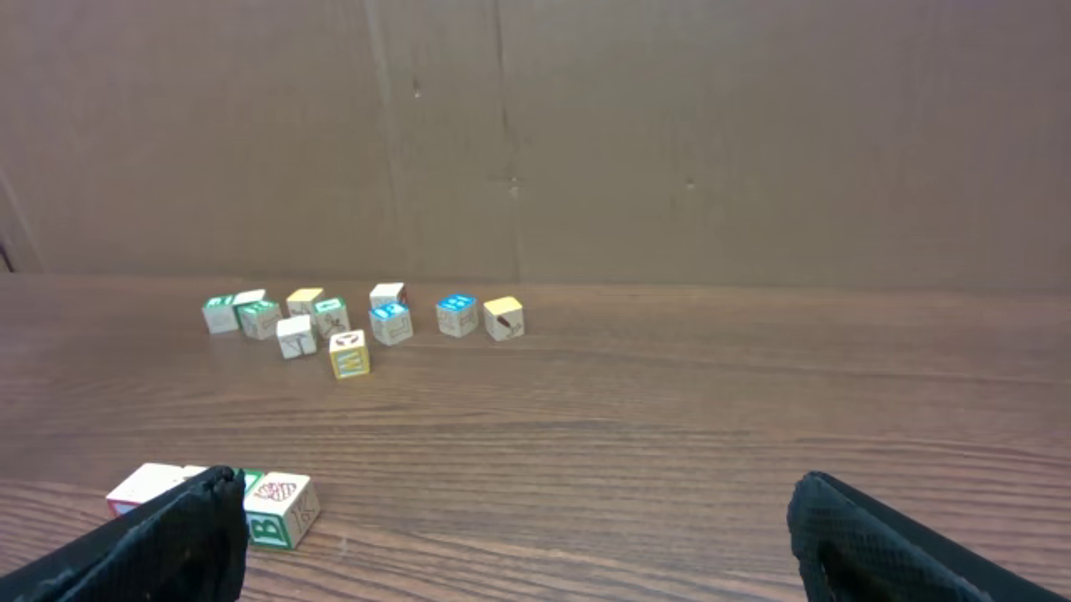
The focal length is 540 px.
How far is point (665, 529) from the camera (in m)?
0.312
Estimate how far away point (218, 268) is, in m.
0.776
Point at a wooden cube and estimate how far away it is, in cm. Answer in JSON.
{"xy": [347, 350], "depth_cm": 47.7}
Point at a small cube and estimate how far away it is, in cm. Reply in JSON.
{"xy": [280, 502], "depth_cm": 31.4}
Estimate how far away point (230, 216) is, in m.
0.733
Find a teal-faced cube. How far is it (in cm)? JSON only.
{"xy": [456, 310], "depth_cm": 53.1}
